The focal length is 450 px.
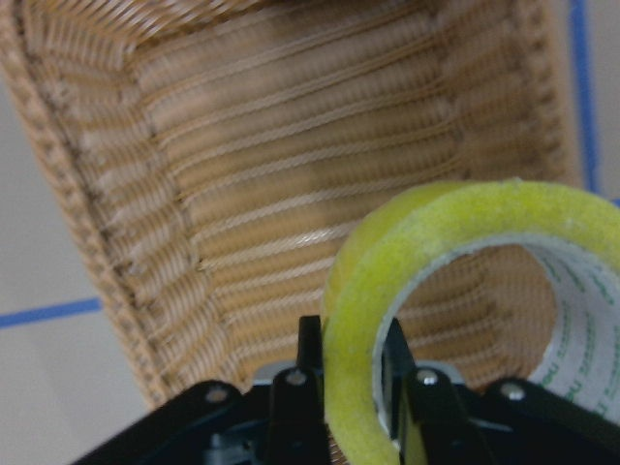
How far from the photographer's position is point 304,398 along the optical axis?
103 mm

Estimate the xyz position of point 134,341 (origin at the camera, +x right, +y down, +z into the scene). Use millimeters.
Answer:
(-98, 59, 241)

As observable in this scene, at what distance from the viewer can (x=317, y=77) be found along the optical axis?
26.6 cm

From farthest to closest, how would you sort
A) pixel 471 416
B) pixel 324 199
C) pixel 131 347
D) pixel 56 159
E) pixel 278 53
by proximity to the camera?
1. pixel 324 199
2. pixel 278 53
3. pixel 131 347
4. pixel 56 159
5. pixel 471 416

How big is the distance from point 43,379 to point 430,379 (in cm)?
32.1

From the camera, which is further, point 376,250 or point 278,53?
point 278,53

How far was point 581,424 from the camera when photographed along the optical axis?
9.2cm

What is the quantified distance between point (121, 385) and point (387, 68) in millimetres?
283

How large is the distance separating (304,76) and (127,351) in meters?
0.183

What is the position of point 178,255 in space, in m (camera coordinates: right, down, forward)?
(-0.085, 0.015, 0.276)

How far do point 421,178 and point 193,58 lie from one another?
0.154m

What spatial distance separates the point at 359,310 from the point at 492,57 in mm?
168

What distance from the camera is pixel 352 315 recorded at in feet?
0.413

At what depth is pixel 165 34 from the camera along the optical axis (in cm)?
25.7

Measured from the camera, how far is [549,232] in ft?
0.394

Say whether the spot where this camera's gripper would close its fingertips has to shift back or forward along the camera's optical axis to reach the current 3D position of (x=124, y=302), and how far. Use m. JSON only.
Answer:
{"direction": "forward", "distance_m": 0.078}

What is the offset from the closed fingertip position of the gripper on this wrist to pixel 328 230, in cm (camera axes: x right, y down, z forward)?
(-0.4, -3.9, 13.1)

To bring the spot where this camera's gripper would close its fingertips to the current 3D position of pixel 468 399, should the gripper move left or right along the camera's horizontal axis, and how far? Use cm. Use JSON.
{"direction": "right", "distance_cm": 2.5}

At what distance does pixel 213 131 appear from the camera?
274 mm

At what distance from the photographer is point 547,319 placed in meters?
0.229

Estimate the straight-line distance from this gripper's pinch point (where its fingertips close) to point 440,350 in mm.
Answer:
164

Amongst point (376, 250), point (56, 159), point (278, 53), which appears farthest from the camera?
point (278, 53)

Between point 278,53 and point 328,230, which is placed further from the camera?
point 328,230

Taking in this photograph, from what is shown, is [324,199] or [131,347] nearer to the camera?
[131,347]

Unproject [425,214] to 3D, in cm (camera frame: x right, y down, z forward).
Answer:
(2.9, -0.4, 12.0)

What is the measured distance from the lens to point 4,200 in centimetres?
29.1

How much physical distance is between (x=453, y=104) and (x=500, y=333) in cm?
14.7
